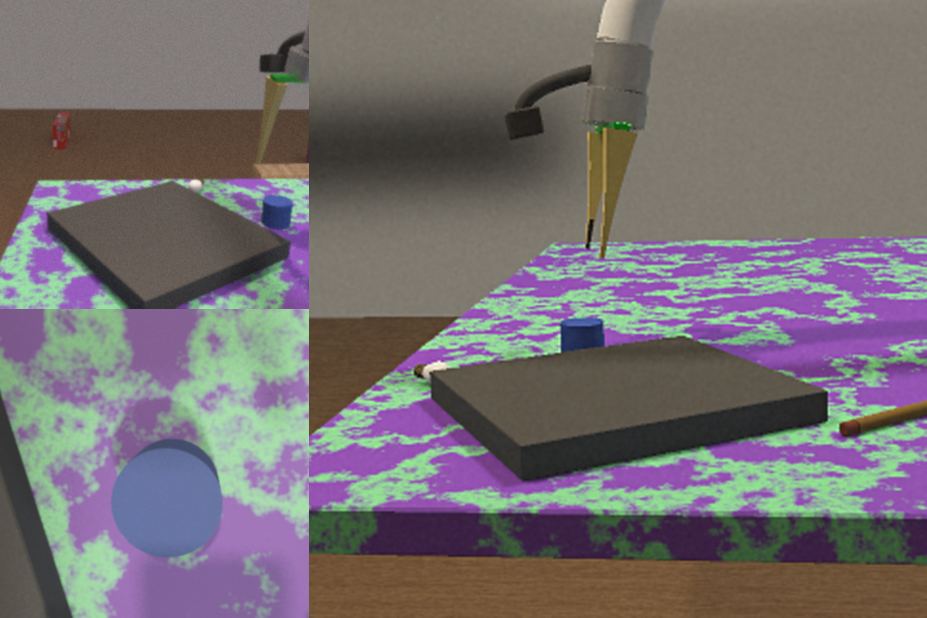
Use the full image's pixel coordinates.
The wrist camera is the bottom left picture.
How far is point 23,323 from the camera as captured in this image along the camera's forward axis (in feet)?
0.643

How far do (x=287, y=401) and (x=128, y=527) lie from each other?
81 mm

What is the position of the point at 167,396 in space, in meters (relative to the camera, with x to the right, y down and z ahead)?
(0.005, -0.027, 0.195)

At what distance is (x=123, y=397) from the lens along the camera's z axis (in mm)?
197

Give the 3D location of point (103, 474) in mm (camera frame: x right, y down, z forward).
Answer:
(-22, 5, 203)

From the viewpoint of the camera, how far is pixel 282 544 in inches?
7.86

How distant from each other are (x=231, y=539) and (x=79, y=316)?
0.366 ft

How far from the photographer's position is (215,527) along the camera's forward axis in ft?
0.548

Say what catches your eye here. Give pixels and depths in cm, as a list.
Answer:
- cylinder (168,498): 16.7 cm

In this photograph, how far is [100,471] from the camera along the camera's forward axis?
20.2 centimetres

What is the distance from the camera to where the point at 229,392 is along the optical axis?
0.192 metres

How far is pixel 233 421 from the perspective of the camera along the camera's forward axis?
0.194 metres

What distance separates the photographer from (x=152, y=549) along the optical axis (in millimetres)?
171
